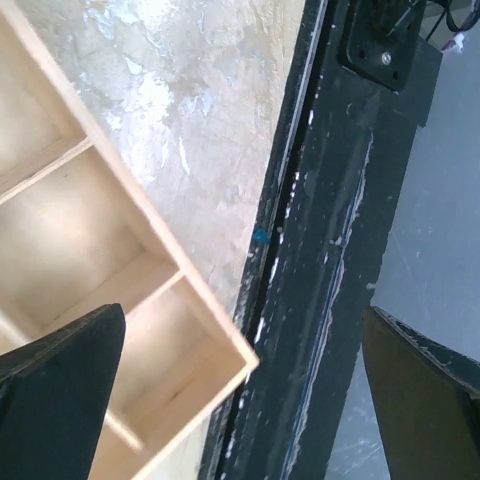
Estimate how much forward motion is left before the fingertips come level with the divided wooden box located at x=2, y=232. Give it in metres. About 0.068 metres
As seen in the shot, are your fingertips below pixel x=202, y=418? No
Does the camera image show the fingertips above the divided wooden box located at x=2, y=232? No
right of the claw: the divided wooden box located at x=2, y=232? No
